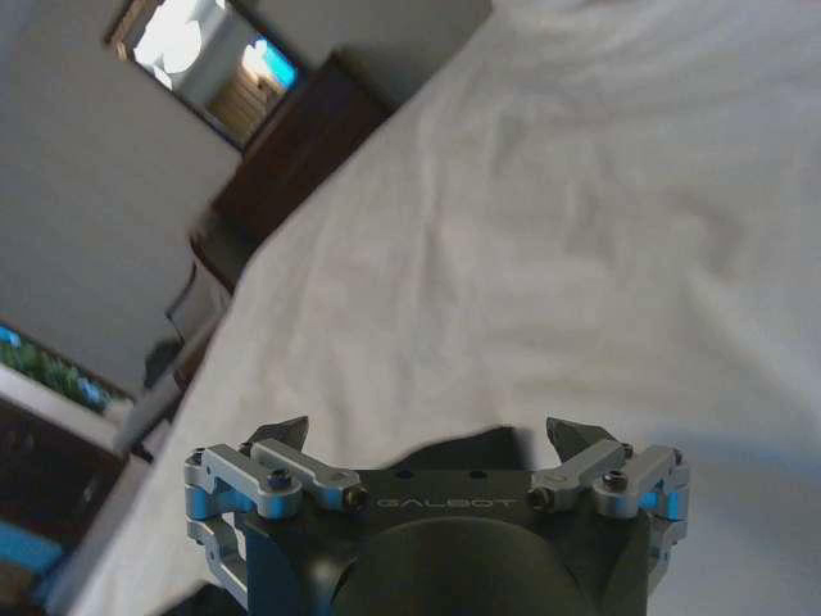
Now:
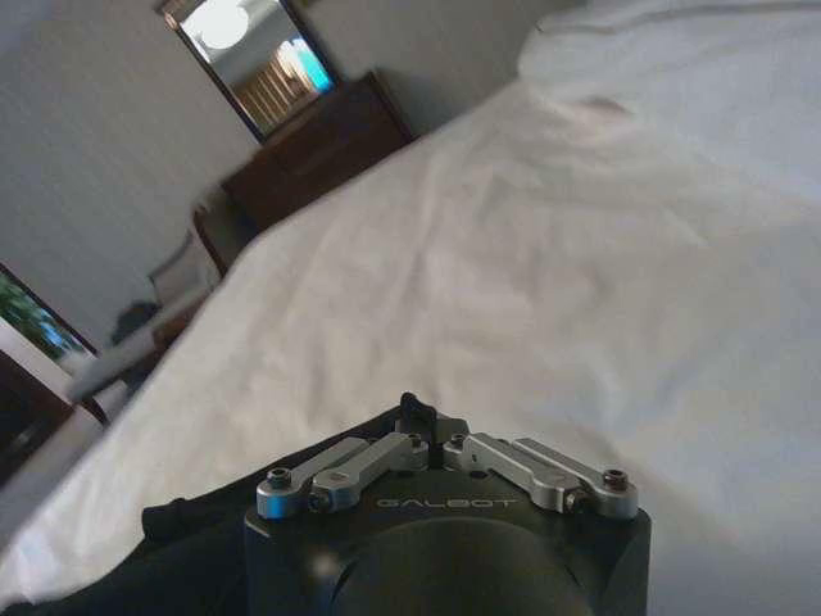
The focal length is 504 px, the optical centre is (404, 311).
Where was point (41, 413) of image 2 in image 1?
[97, 468]
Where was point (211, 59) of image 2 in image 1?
[175, 84]
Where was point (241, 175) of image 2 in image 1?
[230, 192]
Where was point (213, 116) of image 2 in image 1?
[188, 138]
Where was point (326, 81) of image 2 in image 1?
[292, 74]
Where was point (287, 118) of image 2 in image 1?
[262, 124]
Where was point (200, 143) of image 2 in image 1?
[182, 169]
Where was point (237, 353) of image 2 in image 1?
[248, 393]
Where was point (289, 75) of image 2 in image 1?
[257, 79]
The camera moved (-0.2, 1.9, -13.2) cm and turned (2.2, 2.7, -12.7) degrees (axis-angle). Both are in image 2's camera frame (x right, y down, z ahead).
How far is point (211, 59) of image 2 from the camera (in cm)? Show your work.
Same point in image 1: (175, 84)
Lens distortion: small
Without the rotation = (175, 84) rotated by (-2.2, -2.7, 12.7) degrees = (205, 55)
Disparity in x = 205 - 211 = -6 px, too small to triangulate
Depth ≈ 311.4 cm
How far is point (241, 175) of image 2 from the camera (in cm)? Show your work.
Same point in image 1: (230, 192)
Lens distortion: small
Without the rotation = (230, 192) rotated by (-2.2, -2.7, 12.7) degrees = (234, 172)
Disparity in x = 234 - 241 = -7 px, too small to triangulate
Depth ≈ 300.0 cm
